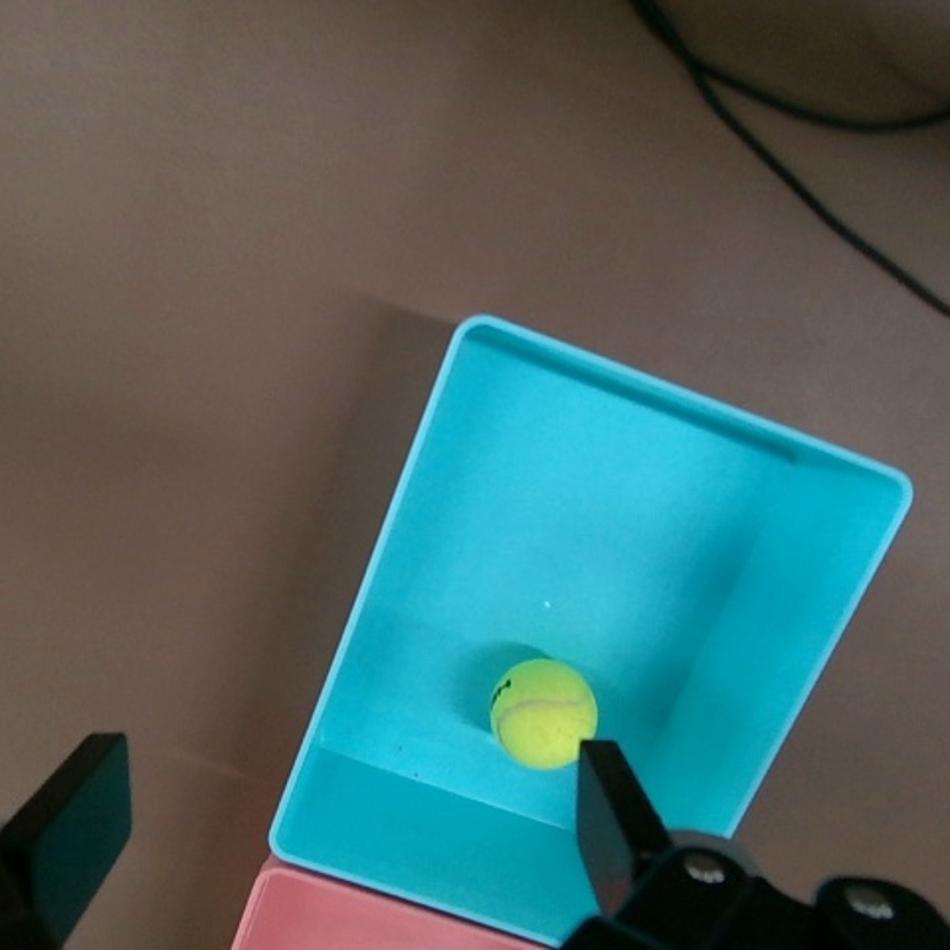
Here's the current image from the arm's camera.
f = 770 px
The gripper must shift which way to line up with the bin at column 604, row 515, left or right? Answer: The bin at column 604, row 515 lies to the gripper's right.
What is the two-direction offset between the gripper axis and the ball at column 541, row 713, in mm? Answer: The in-plane displacement from the gripper axis to the ball at column 541, row 713 amounts to 91 mm to the right and 113 mm down.
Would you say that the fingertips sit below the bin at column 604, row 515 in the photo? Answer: Yes.
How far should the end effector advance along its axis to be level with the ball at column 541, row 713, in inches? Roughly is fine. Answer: The forward distance from the fingertips along the tool axis to the ball at column 541, row 713 is 11 in.
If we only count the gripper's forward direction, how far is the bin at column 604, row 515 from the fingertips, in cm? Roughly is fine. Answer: Along where the gripper points, the separation between its tips and the bin at column 604, row 515 is 32 cm.
